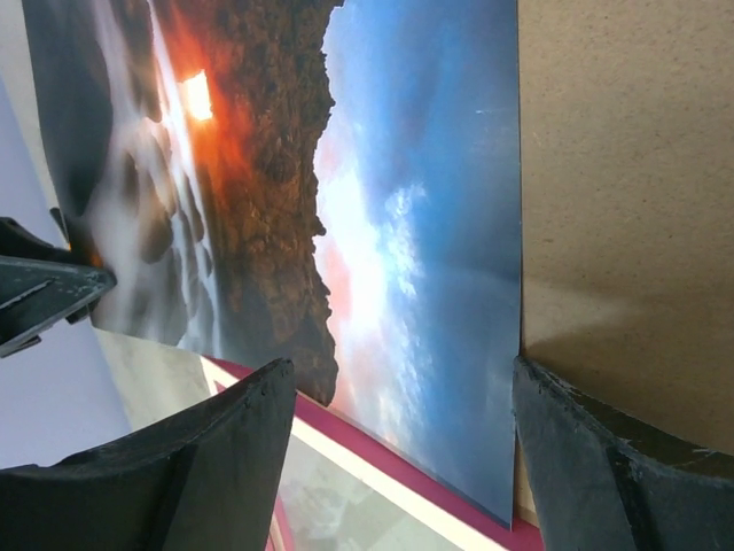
Taking depth into account, point (8, 379) and point (411, 125) are 0.748 m apart.
The camera is separated from point (411, 125) by 0.152 m.
Out of point (8, 379) and point (567, 238), the one further from the camera is point (8, 379).
From the viewpoint of this photo, the brown backing board at (660, 207) is 0.106 m away.
In this photo, of point (439, 272) and point (607, 200), the more distant one is point (439, 272).
Ranking point (497, 470) and point (223, 300) by depth, the farther comes out as point (223, 300).
Measured point to point, point (607, 200) and the brown backing board at (660, 207) are 0.012 m apart.
